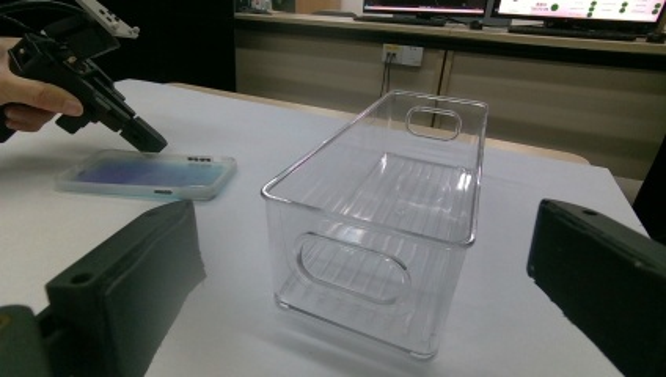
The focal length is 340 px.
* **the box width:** 10 cm
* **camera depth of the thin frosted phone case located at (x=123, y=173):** 32 cm
